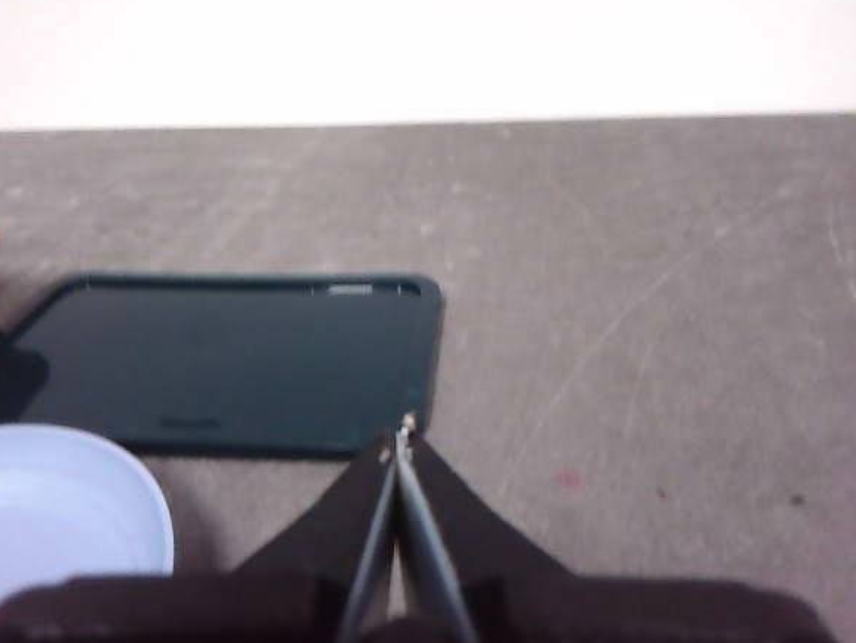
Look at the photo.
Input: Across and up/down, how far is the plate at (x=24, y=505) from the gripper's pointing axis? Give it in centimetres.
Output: Move 16.6 centimetres left and 11.2 centimetres down.
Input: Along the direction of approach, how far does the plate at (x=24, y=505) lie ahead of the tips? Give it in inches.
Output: 5.6 inches from the fingertips.
